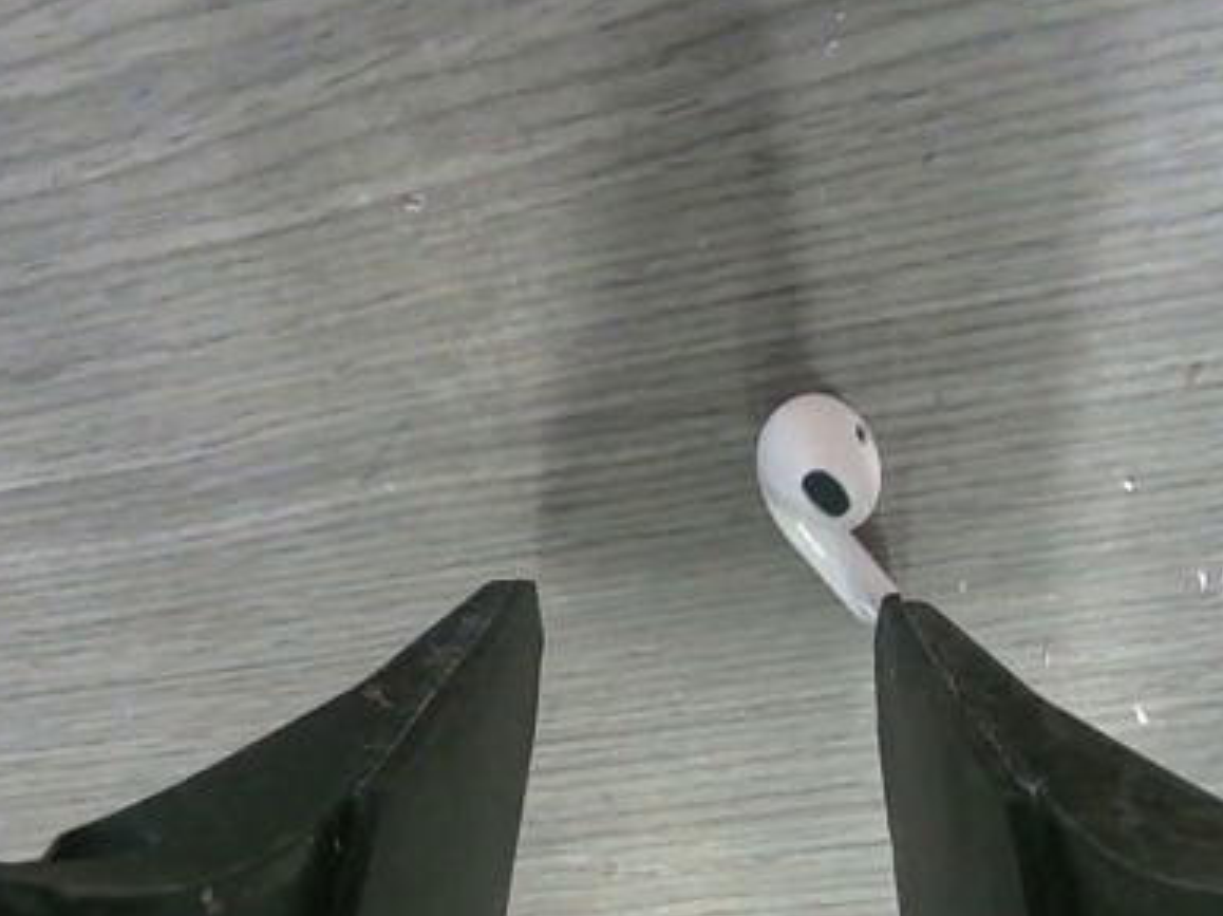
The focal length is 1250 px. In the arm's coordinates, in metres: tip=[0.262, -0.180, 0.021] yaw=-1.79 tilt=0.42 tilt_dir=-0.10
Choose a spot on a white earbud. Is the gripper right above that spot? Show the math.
White earbud: pixel (815, 451)
Spot straight below the gripper: (706, 574)
Error right in the picture ≈ 0.013 m
Error up in the picture ≈ 0.020 m
Picture right, in the arm's axes = (cos(yaw), sin(yaw)) = (cos(-1.79), sin(-1.79)) = (-0.217, -0.976)
Picture up, in the arm's axes = (-sin(yaw), cos(yaw)) = (0.976, -0.217)
Move = error right × picture right + error up × picture up = 0.013 × (-0.217, -0.976) + 0.020 × (0.976, -0.217) = (0.017, -0.017) m
Goal = tip + move = (0.262, -0.180) + (0.017, -0.017) = (0.279, -0.197) m
Distance to move = √(0.017² + (-0.017)²) = 0.024 m
Lined up (within 0.02 m)? 0.024 ≥ 0.02, so no
